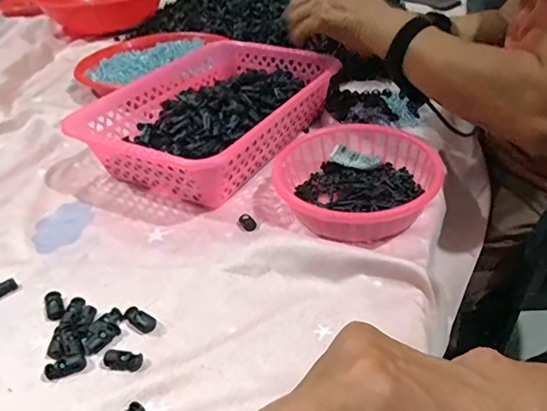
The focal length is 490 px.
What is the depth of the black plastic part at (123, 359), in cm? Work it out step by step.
Endpoints: (102, 358), (142, 363)
Physical size ≈ 3.2 cm
Size in pixels = √((142 − 102)² + (363 − 358)²) = 40 px
Depth = focal length × physical size ÷ size in pixels = 490 × 3.2 ÷ 40 = 39.2 cm
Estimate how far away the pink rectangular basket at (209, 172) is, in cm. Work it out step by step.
Endpoints: (111, 176), (336, 64)
Physical size ≈ 32.3 cm
Size in pixels = √((336 − 111)² + (176 − 64)²) = 251 px
Depth = focal length × physical size ÷ size in pixels = 490 × 32.3 ÷ 251 = 63.1 cm
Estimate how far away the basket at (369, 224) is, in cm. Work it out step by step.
Endpoints: (271, 183), (443, 183)
Physical size ≈ 18.7 cm
Size in pixels = 443 − 271 = 172 px
Depth = focal length × physical size ÷ size in pixels = 490 × 18.7 ÷ 172 = 53.3 cm
